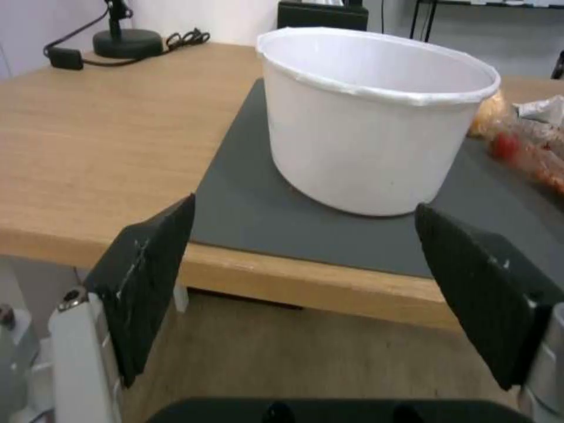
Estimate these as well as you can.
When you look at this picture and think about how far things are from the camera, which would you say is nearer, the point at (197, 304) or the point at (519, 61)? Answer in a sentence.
The nearer to the camera, of the point at (197, 304) and the point at (519, 61), is the point at (197, 304).

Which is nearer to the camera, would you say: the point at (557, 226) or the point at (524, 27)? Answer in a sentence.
In the depth comparison of the point at (557, 226) and the point at (524, 27), the closer one is the point at (557, 226).

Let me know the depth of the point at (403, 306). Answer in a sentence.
The distance between the lens and the point at (403, 306) is 0.227 metres.

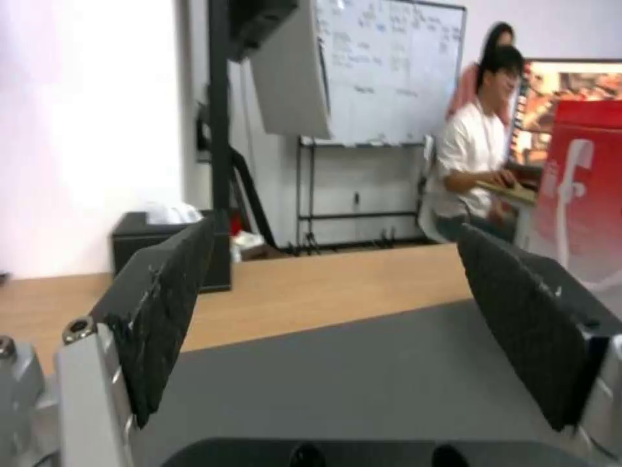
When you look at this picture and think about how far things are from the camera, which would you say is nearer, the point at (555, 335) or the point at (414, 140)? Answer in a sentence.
The nearer to the camera, of the point at (555, 335) and the point at (414, 140), is the point at (555, 335).

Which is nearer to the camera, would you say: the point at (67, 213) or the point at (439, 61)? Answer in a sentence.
In the depth comparison of the point at (67, 213) and the point at (439, 61), the closer one is the point at (67, 213).

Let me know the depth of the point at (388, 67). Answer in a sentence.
The distance between the lens and the point at (388, 67) is 2.825 metres.

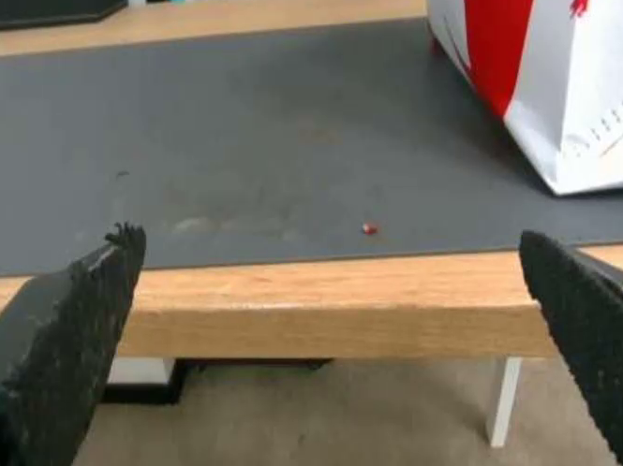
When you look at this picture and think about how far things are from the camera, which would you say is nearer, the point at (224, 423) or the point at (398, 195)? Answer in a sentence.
The nearer to the camera, of the point at (224, 423) and the point at (398, 195), is the point at (398, 195).

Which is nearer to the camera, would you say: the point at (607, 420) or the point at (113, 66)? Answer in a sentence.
In the depth comparison of the point at (607, 420) and the point at (113, 66), the closer one is the point at (607, 420).

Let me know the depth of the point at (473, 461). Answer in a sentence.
The distance between the lens and the point at (473, 461) is 1.029 metres.

